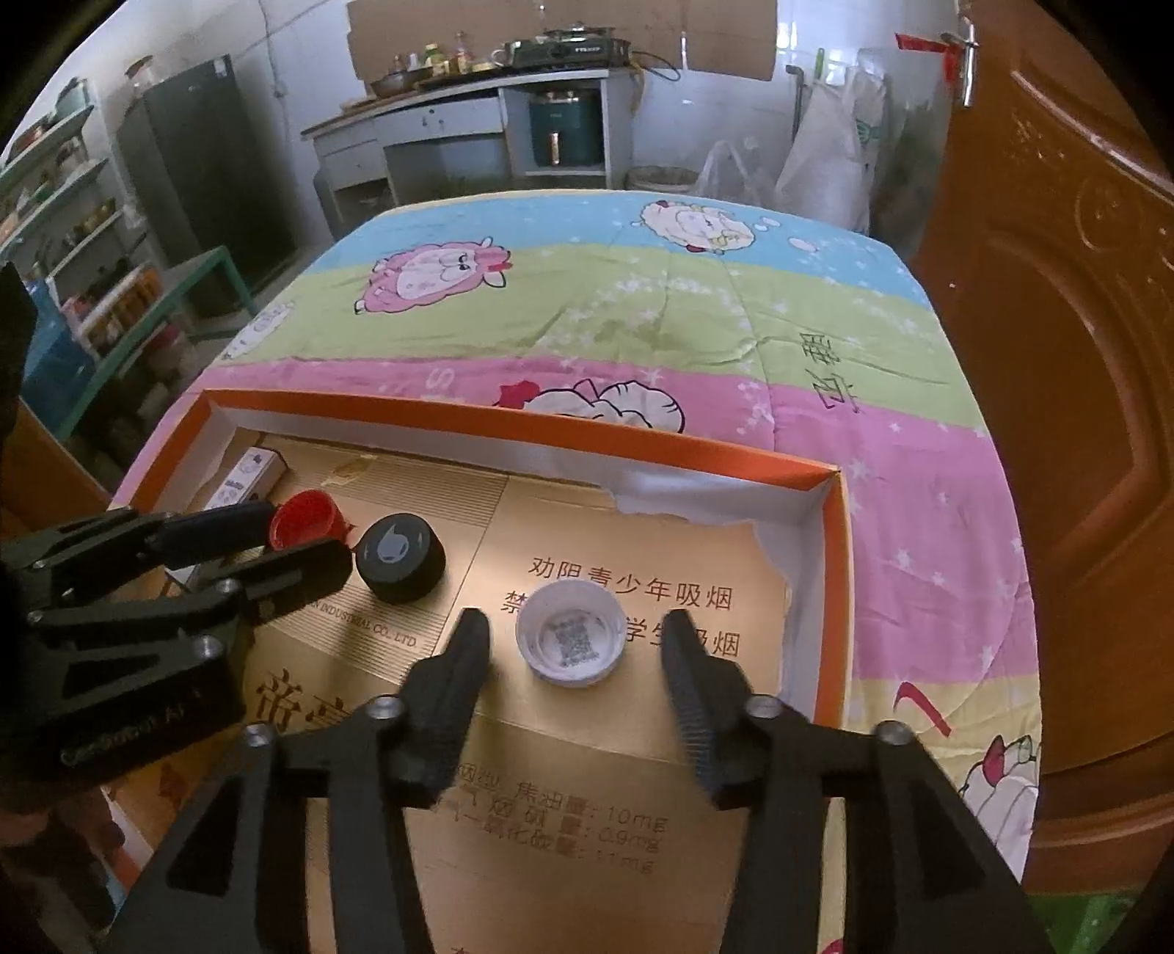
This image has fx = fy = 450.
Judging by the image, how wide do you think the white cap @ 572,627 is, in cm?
3.0 cm.
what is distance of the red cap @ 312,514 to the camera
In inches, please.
6.0 in.
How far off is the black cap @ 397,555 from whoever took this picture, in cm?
13.7 cm.
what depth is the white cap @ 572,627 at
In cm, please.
12.9 cm.
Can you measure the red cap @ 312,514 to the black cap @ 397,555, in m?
0.048 m.
